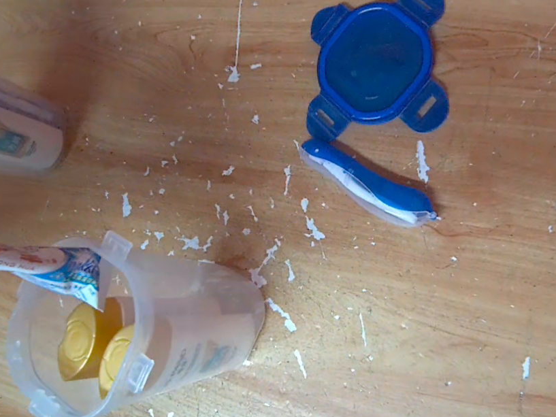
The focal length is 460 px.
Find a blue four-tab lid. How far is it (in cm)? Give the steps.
Pixel: (375, 45)
Opposite edges: (373, 3), (378, 123)
Apparent size = √((378 − 373)² + (123 − 3)²) = 120 px
Real size ≈ 8.7 cm
Depth = focal length × real size ÷ apparent size = 460 × 8.7 ÷ 120 = 33.3 cm
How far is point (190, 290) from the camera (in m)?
0.265
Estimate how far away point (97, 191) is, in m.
0.408
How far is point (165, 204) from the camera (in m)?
0.383
